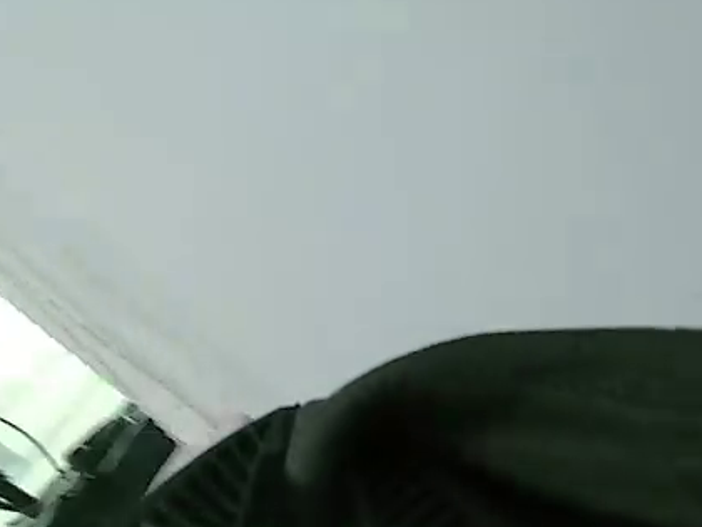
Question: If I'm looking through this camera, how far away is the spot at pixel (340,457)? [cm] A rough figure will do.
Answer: 12 cm.

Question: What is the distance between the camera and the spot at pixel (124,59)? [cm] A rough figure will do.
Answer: 58 cm.

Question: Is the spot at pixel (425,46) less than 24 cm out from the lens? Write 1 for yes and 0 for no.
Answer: 0

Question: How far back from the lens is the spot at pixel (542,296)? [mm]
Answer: 565 mm.

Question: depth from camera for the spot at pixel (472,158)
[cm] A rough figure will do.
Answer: 55 cm.

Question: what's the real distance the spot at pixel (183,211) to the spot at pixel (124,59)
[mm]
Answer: 120 mm.

